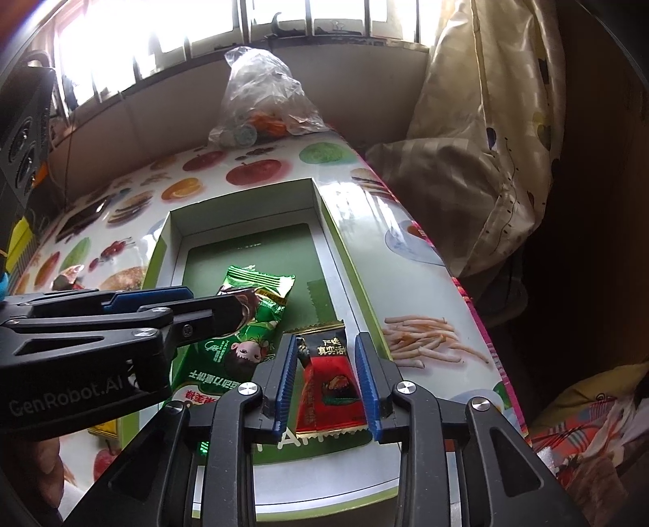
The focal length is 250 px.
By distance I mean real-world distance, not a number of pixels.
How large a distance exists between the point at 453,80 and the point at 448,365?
2.016ft

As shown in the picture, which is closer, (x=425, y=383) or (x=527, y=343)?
(x=425, y=383)

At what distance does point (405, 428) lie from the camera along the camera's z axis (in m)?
0.064

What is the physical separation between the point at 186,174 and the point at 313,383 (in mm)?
404

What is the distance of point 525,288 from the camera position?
0.519 meters

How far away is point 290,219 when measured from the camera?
234mm

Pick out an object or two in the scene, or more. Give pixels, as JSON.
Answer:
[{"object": "Milo packet", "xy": [243, 324]}]

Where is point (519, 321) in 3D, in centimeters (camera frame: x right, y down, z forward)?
(57.9, 13.4, 56.0)

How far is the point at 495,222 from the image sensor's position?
39.8 cm

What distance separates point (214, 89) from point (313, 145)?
0.302 meters

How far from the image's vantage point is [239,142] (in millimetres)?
402

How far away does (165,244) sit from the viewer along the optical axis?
190 mm

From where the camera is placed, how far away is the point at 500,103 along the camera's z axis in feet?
0.965

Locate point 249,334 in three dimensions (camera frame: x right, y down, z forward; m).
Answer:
(-0.044, 0.034, 0.140)

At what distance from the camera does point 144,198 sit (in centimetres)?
31.9

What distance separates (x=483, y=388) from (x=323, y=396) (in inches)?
3.91
